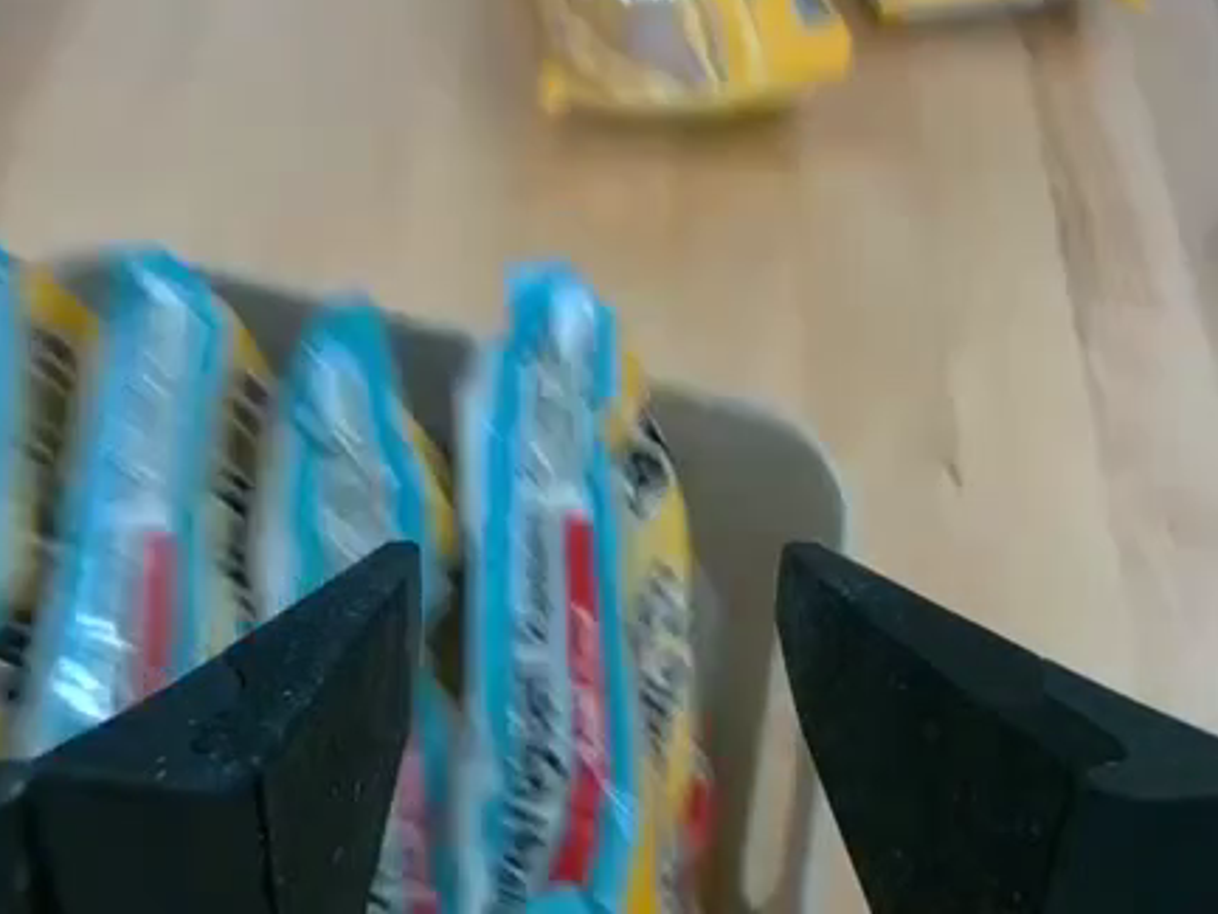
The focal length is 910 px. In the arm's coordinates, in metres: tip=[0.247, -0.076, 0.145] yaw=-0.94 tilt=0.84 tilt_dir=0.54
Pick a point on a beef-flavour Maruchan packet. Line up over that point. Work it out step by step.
Beef-flavour Maruchan packet: at (139, 620)
Where the gripper would land: (497, 754)
Gap right in the image ≈ -0.064 m
Gap up in the image ≈ 0.002 m
Image right, in the arm's axes = (cos(yaw), sin(yaw)) = (cos(-0.94), sin(-0.94)) = (0.590, -0.808)
Image up, in the arm's axes = (-sin(yaw), cos(yaw)) = (0.808, 0.590)
Move = gap right * image right + gap up * image up = -0.064 * (0.590, -0.808) + 0.002 * (0.808, 0.590) = (-0.036, 0.053) m
Target = tip + move = (0.247, -0.076) + (-0.036, 0.053) = (0.211, -0.023) m
Distance to move = sqrt((-0.036)^2 + 0.053^2) = 0.064 m
Lined up already (within 0.02 m)? 0.064 >= 0.02, so no
